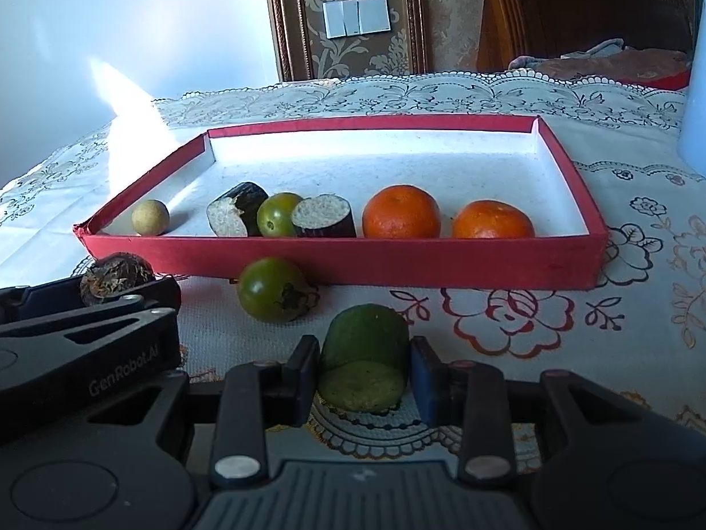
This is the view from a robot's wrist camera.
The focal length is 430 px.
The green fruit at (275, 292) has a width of 33 mm.
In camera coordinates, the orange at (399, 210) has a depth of 219 mm.
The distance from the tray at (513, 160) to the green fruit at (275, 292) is 236 mm.
